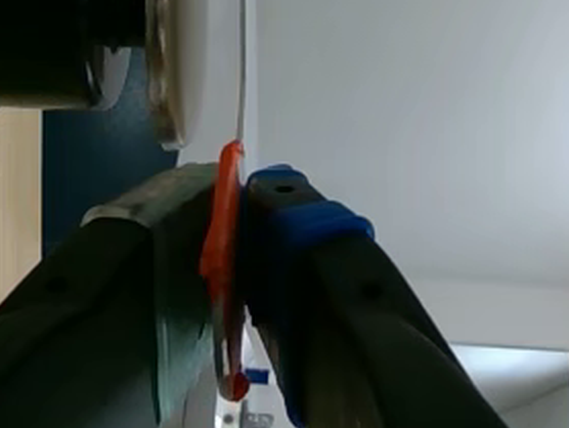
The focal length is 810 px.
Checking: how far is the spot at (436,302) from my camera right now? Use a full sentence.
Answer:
The distance from the camera to the spot at (436,302) is 2382 mm.
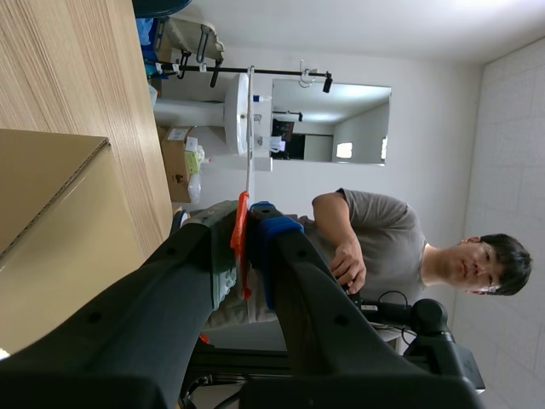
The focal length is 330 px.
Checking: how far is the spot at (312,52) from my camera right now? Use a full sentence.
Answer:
The distance from the camera to the spot at (312,52) is 2160 mm.
